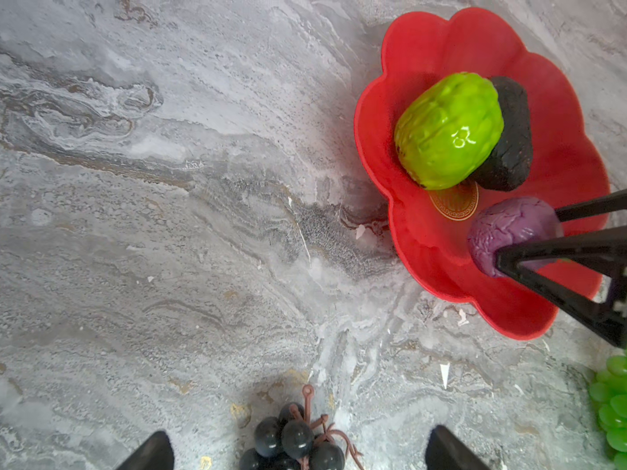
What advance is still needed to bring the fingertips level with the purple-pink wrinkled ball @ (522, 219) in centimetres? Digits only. 13.4
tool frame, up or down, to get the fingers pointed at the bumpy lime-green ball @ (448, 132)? up
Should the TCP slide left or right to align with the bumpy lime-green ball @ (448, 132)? right
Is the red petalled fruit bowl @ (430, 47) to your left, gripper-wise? no
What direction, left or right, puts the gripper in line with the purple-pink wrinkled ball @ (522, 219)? right
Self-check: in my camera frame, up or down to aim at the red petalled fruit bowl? up
